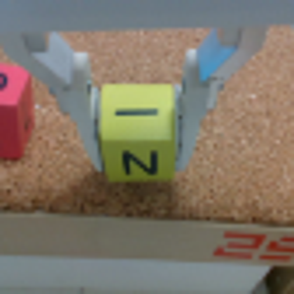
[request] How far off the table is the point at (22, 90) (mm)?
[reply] It's 35 millimeters up.
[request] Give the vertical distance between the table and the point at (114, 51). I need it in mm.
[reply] It's 0 millimeters up.
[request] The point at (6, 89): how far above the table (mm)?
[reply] Its height is 35 millimeters.
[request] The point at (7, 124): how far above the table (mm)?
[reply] It's 23 millimeters up.
